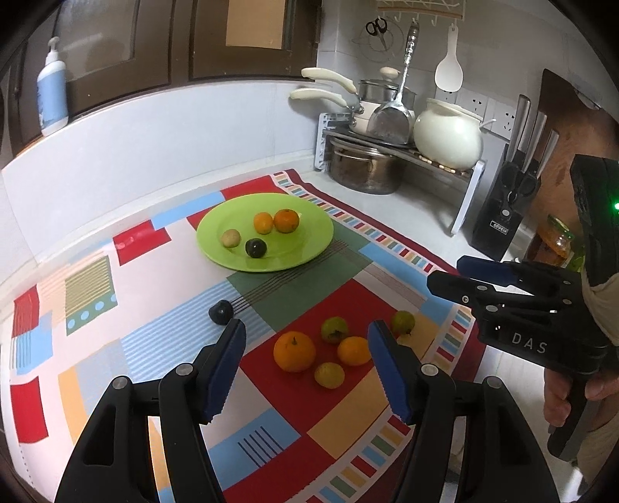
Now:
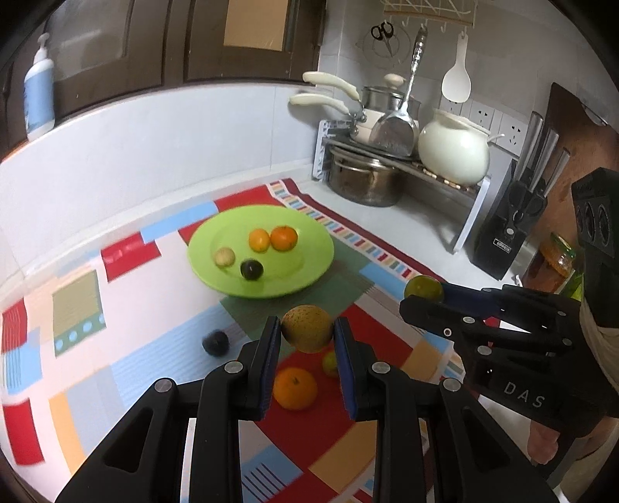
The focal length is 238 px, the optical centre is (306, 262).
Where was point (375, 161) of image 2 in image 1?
[373, 150]
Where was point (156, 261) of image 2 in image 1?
[166, 245]
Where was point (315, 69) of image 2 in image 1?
[314, 65]
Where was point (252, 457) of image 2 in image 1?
[251, 420]
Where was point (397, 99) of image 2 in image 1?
[392, 90]
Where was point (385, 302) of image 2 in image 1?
[383, 278]
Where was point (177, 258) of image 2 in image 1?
[186, 241]
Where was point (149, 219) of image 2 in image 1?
[158, 208]
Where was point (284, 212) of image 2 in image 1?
[286, 199]
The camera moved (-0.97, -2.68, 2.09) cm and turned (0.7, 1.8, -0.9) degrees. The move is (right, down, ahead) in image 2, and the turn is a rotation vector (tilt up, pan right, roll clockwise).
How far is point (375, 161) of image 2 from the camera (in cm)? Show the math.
In image 1: (373, 150)
Lens distortion: too large to triangulate
Estimated depth ≈ 44.9 cm
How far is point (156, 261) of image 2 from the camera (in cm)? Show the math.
In image 1: (166, 245)
Lens distortion: too large to triangulate
Estimated depth ≈ 32.0 cm
